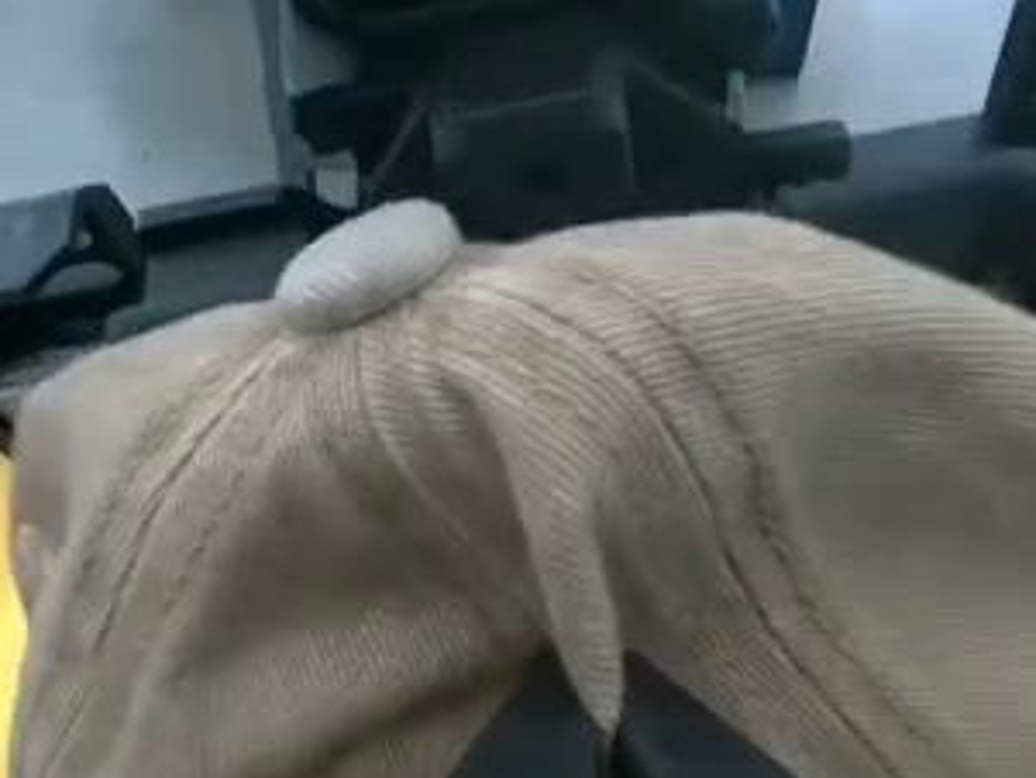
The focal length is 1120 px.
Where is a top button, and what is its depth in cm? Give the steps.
Position in the image: (380, 256)
Endpoints: (283, 309), (452, 224)
Apparent span = sqrt((452 - 283)^2 + (309 - 224)^2) = 189 px
Physical span: about 2.0 cm
Distance = focal length * physical span / apparent span = 1120 * 2.0 / 189 = 11.9 cm
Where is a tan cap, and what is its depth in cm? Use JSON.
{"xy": [679, 442], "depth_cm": 10.6}
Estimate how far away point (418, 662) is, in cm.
11.3
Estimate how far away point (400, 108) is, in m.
0.158
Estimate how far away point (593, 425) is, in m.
0.104
